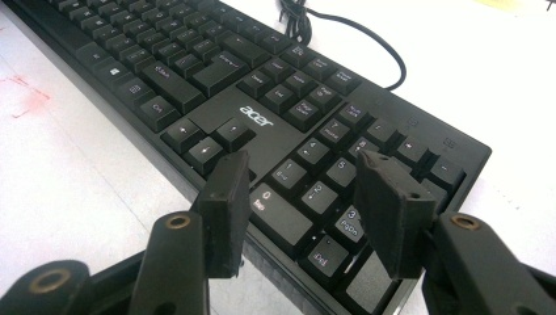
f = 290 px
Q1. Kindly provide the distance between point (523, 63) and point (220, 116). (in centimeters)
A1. 26.8 cm

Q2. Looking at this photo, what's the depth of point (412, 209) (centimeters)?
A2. 7.0 cm

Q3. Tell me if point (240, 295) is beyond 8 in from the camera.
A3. No

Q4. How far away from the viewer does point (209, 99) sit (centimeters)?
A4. 17.4 cm

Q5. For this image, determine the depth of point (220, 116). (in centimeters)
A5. 16.6 cm

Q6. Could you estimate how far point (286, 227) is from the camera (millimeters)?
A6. 125 mm

